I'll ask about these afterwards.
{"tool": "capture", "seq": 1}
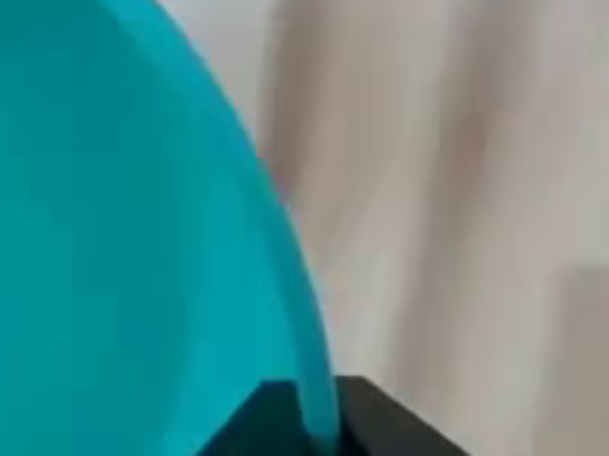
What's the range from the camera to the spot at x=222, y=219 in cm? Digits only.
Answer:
11.2
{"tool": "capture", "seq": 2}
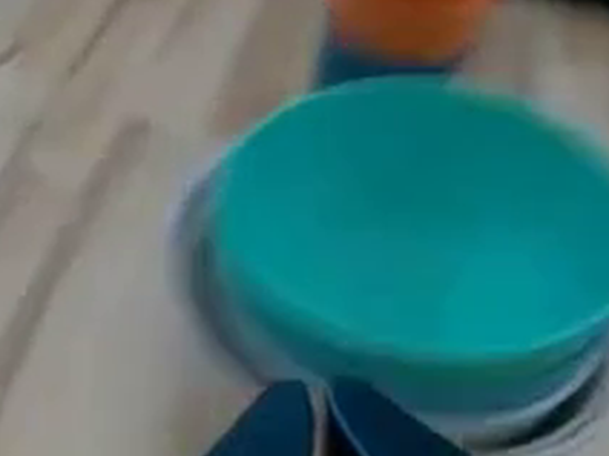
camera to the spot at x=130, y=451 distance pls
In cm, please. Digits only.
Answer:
38.7
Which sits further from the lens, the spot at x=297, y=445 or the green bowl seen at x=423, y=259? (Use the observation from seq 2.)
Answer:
green bowl seen at x=423, y=259
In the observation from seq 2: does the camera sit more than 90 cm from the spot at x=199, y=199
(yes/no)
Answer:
No
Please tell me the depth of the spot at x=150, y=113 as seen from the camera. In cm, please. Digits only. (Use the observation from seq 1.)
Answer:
11.1
